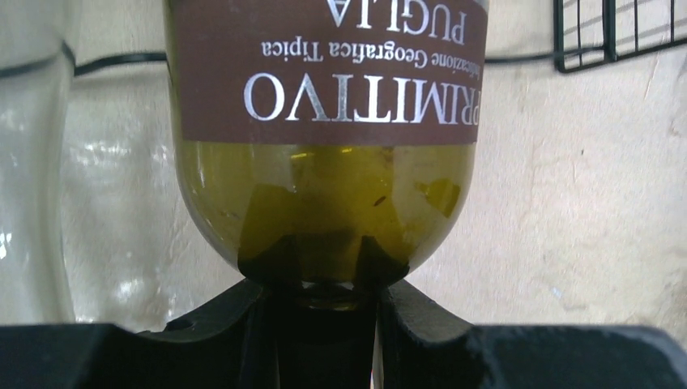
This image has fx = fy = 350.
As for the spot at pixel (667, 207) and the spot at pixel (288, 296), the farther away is the spot at pixel (667, 207).
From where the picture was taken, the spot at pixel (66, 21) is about 0.119 meters away.
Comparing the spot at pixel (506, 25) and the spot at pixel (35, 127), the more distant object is the spot at pixel (506, 25).
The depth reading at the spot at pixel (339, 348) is 0.095 meters.
